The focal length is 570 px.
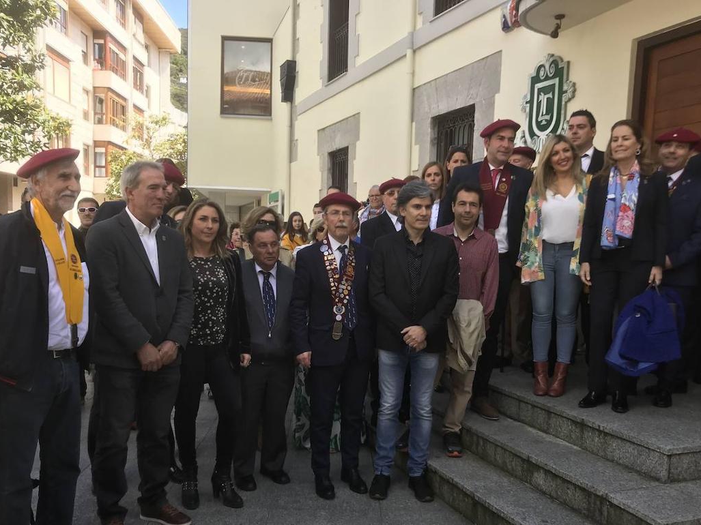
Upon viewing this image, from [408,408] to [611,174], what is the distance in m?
2.32

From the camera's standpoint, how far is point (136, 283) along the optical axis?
3.17m

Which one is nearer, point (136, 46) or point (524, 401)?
point (524, 401)

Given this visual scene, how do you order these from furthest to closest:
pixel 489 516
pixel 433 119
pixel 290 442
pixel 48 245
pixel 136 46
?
1. pixel 136 46
2. pixel 433 119
3. pixel 290 442
4. pixel 489 516
5. pixel 48 245

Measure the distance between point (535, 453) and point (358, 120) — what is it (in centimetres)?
850

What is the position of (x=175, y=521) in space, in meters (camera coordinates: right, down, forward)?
(-1.04, 1.54, 3.39)

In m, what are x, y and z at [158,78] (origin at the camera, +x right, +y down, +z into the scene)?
(-16.39, -15.78, 48.55)

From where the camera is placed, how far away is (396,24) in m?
9.23

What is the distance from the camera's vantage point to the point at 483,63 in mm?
7205

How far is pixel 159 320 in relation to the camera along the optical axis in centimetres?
323

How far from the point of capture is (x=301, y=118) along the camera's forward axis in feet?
46.5

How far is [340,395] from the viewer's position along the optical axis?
397cm

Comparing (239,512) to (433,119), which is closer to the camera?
(239,512)

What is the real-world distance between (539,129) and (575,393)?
3.27 metres

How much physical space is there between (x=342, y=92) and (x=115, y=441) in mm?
9715

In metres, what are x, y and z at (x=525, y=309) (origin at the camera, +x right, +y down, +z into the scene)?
(1.49, 0.40, 4.82)

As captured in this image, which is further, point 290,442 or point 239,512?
point 290,442

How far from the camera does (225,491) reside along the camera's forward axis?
3.71 m

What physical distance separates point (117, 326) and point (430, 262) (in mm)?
1889

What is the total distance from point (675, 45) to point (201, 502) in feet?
17.7

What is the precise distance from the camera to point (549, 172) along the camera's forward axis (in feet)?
13.5

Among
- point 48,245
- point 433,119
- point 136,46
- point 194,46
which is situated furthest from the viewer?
point 136,46

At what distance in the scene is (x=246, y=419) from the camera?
12.7ft
